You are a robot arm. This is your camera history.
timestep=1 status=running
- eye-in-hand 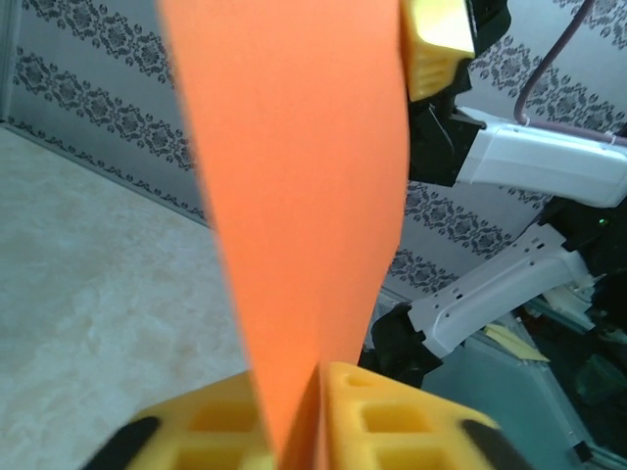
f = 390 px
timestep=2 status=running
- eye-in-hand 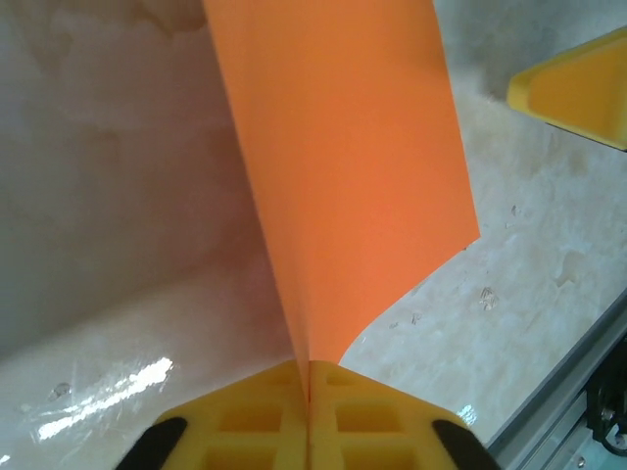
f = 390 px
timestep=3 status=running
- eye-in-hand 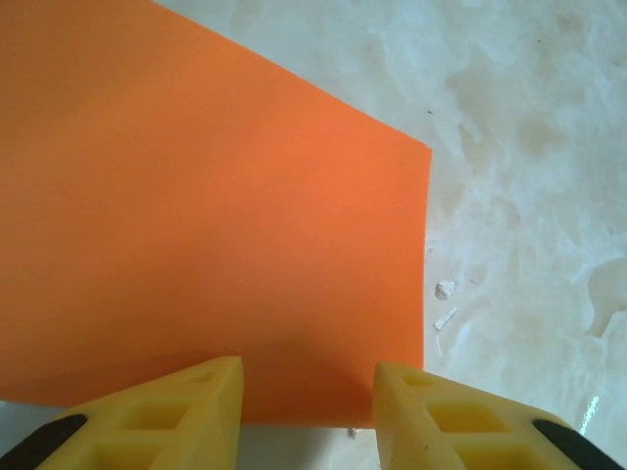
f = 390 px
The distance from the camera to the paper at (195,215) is 94 millimetres.
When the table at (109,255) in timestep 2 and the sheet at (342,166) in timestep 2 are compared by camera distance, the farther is the sheet.
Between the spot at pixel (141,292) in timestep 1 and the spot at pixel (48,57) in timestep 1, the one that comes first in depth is the spot at pixel (141,292) in timestep 1.
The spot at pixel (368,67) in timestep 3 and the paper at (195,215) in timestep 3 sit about 75 millimetres from each other.
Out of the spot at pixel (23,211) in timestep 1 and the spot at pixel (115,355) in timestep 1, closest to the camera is the spot at pixel (115,355) in timestep 1.
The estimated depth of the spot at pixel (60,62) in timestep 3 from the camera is 85 millimetres.
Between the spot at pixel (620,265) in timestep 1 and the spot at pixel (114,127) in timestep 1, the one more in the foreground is the spot at pixel (620,265) in timestep 1.
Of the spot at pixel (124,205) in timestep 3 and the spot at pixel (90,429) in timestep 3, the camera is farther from the spot at pixel (124,205) in timestep 3.
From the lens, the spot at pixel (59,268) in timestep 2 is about 105 millimetres away.
